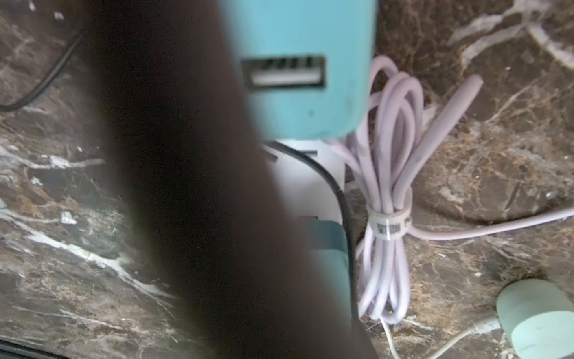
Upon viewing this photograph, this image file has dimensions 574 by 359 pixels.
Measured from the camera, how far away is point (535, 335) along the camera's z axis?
15.8cm

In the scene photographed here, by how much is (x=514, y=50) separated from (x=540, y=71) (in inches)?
0.61

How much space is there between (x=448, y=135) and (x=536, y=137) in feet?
0.13

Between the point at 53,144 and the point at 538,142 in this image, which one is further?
the point at 53,144

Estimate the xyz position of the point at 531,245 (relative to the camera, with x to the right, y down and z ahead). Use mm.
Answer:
(147, 37, 153)

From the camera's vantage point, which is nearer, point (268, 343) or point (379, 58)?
point (268, 343)

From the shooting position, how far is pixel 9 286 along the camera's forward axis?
0.22 metres

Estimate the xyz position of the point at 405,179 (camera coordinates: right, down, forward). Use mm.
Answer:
(46, 0, 102)

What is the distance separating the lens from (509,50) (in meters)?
0.10

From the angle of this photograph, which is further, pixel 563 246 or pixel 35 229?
pixel 35 229

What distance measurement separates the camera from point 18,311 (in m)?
0.24

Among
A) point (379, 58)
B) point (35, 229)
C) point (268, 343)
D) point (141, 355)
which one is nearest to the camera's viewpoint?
point (268, 343)

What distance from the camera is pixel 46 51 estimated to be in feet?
0.40

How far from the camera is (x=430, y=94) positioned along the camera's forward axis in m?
0.11

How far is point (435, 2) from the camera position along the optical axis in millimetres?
96

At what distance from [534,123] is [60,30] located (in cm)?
20.4

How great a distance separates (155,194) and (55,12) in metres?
0.08

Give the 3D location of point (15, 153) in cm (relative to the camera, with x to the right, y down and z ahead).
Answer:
(-13.9, -1.3, 15.0)

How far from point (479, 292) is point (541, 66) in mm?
141

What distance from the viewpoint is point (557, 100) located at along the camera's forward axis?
109mm

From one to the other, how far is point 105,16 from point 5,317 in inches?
10.60

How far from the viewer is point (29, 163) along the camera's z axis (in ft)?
0.50

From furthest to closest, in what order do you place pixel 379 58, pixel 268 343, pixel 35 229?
pixel 35 229
pixel 379 58
pixel 268 343
